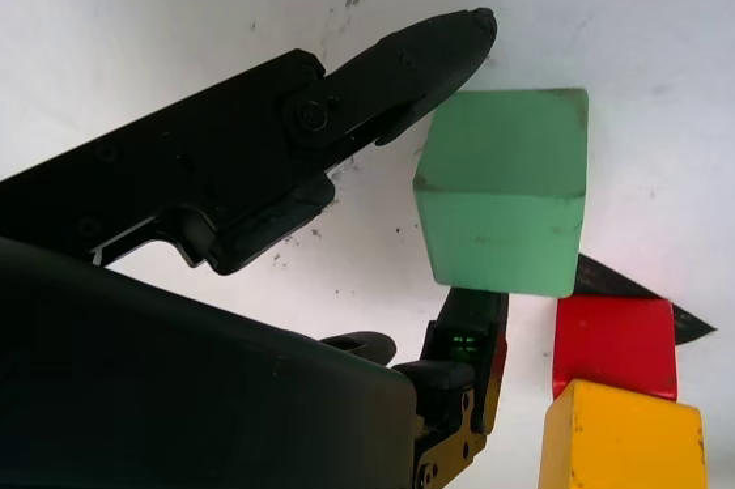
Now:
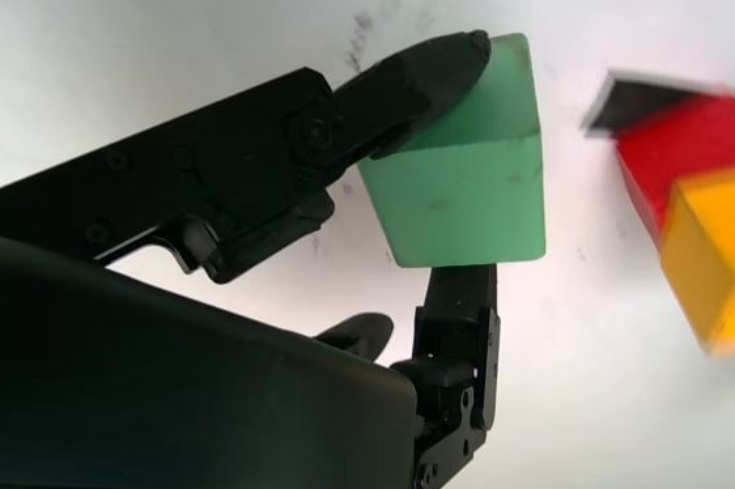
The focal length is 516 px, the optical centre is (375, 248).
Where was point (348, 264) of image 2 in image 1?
[303, 279]
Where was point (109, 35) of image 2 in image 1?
[144, 42]
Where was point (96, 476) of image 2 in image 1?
on the gripper
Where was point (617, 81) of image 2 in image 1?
[578, 251]
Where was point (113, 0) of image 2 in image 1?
[156, 19]
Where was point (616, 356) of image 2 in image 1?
[514, 428]
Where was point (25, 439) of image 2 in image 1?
on the gripper
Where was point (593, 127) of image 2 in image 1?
hidden
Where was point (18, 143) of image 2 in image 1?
[41, 83]
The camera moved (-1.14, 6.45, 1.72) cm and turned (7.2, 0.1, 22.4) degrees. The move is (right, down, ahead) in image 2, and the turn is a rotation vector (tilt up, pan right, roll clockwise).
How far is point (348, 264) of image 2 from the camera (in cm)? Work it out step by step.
Match in image 1: (303, 279)
Lens distortion: small
Corrected for the turn = (303, 279) rotated by (-7.2, -0.1, -22.4) degrees = (331, 369)
Parallax in y = 369 - 264 = 105 px
Pixels from centre = 369 - 248 = 121 px
Depth = (focal length × move down - pixels from centre × move ahead) / parallax = (516 × 6.45 - 121 × 1.72) / 105 = (3328.2 - 208.12) / 105 = 3120.08 / 105 = 29.7 cm
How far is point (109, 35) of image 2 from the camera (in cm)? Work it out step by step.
Match in image 1: (144, 42)
Lens distortion: small
Corrected for the turn = (144, 42) rotated by (-7.2, -0.1, -22.4) degrees = (103, 211)
Parallax in y = 211 - 35 = 176 px
Pixels from centre = 211 - 248 = -37 px
Depth = (focal length × move down - pixels from centre × move ahead) / parallax = (516 × 6.45 - (-37) × 1.72) / 176 = (3328.2 - (-63.64)) / 176 = 3391.84 / 176 = 19.3 cm
